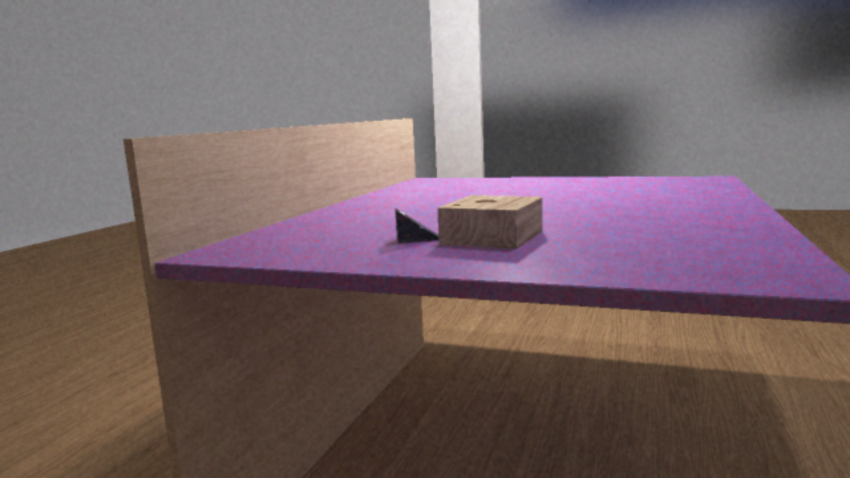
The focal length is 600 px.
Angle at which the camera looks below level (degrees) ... 12
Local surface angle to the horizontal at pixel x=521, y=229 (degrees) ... 90
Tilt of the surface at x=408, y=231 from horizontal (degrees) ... 90
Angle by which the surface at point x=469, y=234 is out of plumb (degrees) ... 0
